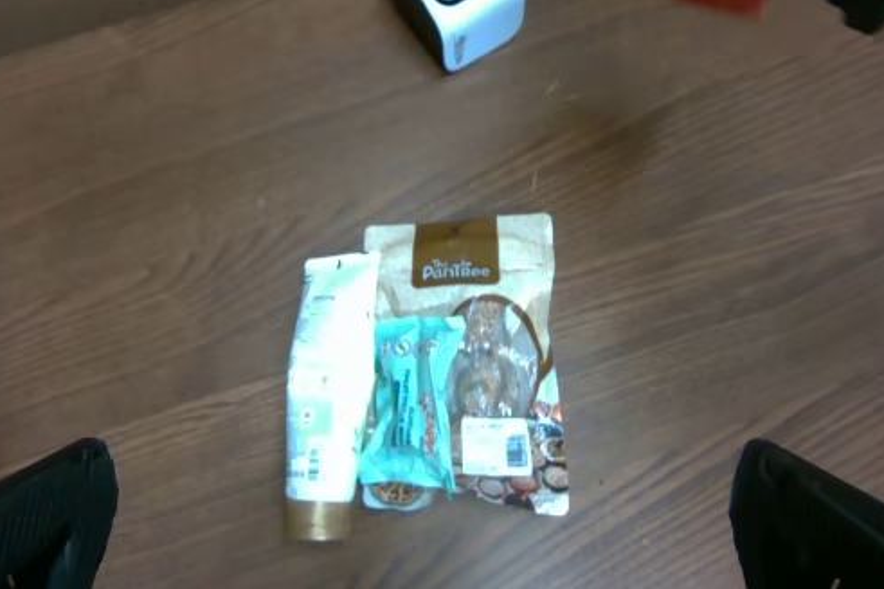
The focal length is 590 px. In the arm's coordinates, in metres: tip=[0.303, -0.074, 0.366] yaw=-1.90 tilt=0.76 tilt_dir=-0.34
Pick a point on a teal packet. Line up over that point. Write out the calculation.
Teal packet: pixel (405, 456)
Where the gripper would land: (404, 456)
Gap right in the image ≈ 0.001 m
Gap up in the image ≈ 0.000 m
Image right, in the arm's axes = (cos(yaw), sin(yaw)) = (cos(-1.90), sin(-1.90)) = (-0.323, -0.946)
Image up, in the arm's axes = (-sin(yaw), cos(yaw)) = (0.946, -0.323)
Move = gap right × image right + gap up × image up = 0.001 × (-0.323, -0.946) + 0.000 × (0.946, -0.323) = (0.000, -0.001) m
Goal = tip + move = (0.303, -0.074) + (0.000, -0.001) = (0.303, -0.075) m
Distance to move = √(0.000² + (-0.001)²) = 0.001 m
Lined up before moving (within 0.02 m)? 0.001 < 0.02, so yes
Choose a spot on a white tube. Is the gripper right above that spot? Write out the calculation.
White tube: pixel (330, 362)
Where the gripper would land: (404, 456)
Gap right in the image ≈ -0.057 m
Gap up in the image ≈ 0.068 m
Image right, in the arm's axes = (cos(yaw), sin(yaw)) = (cos(-1.90), sin(-1.90)) = (-0.323, -0.946)
Image up, in the arm's axes = (-sin(yaw), cos(yaw)) = (0.946, -0.323)
Move = gap right × image right + gap up × image up = -0.057 × (-0.323, -0.946) + 0.068 × (0.946, -0.323) = (0.083, 0.032) m
Goal = tip + move = (0.303, -0.074) + (0.083, 0.032) = (0.386, -0.042) m
Distance to move = √(0.083² + 0.032²) = 0.089 m
Lined up (within 0.02 m)? 0.089 ≥ 0.02, so no
